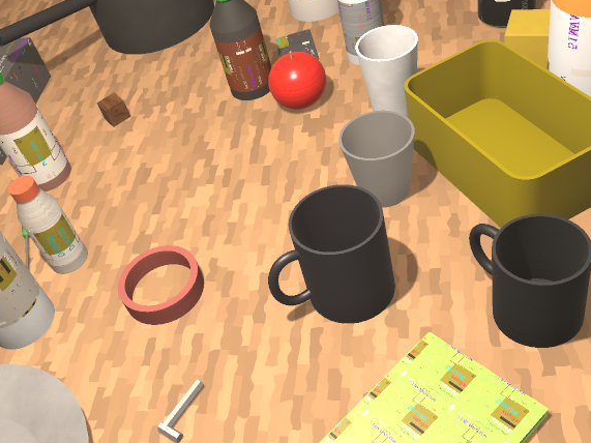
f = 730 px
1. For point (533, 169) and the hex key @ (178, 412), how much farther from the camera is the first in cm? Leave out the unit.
12.8
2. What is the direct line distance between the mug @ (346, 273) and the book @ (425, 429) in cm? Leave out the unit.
14.9
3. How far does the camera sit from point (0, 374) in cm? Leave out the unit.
73.9
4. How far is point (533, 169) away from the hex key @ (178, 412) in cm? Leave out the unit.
45.6
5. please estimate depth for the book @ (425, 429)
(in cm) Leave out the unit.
61.9
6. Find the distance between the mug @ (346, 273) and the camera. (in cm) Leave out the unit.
66.4
